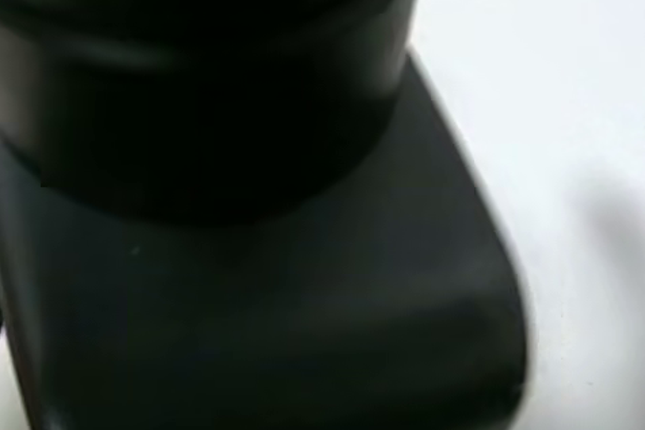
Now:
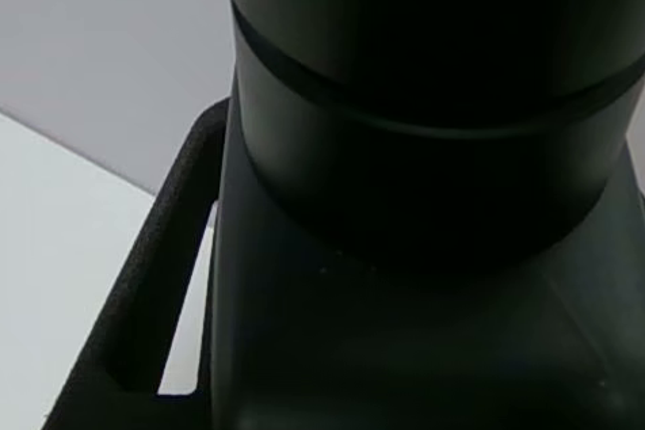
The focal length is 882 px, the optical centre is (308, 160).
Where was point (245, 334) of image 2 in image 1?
on the gripper
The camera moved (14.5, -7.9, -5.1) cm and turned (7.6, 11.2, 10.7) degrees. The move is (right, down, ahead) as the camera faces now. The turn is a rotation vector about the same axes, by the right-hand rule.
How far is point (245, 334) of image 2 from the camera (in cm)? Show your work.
Same point in image 1: it moves with the camera, so can't triangulate
Depth by eye ~ 6.9 cm
